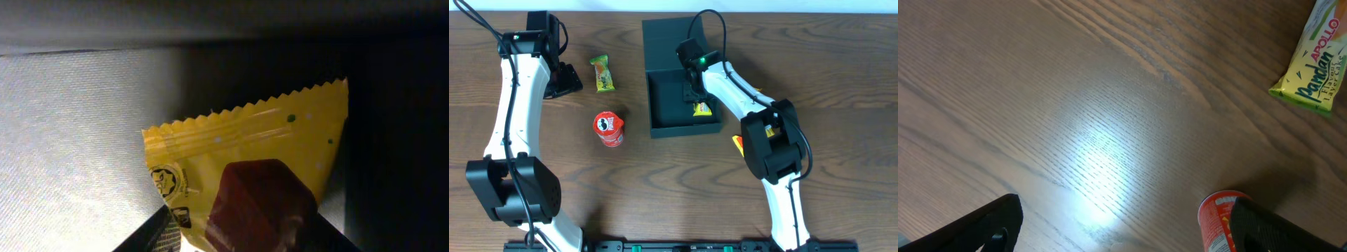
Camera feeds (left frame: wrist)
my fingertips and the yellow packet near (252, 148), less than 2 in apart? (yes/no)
Yes
